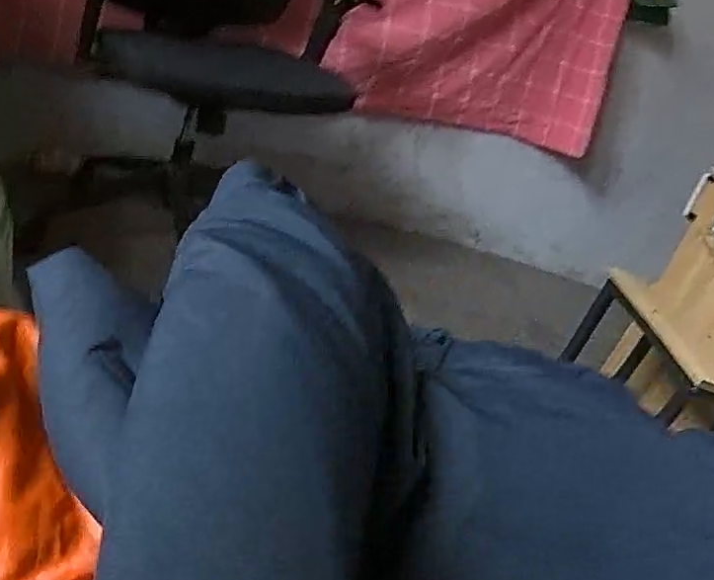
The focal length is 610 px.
Operator: Between the spot at pixel [499, 77] and the wooden chair seen at [712, 299], what's closest to the camera?
Robot: The wooden chair seen at [712, 299]
Operator: Estimate depth: the spot at pixel [6, 46]. In meters, please. A rough figure will do.
Robot: About 1.2 m
Operator: Estimate the camera's range to the spot at pixel [31, 149]. In meters, please. A rough figure will do.
Robot: About 1.5 m
Operator: Please compare the spot at pixel [288, 544] and the spot at pixel [487, 189] and say which is nearer to the camera.
Robot: The spot at pixel [288, 544]
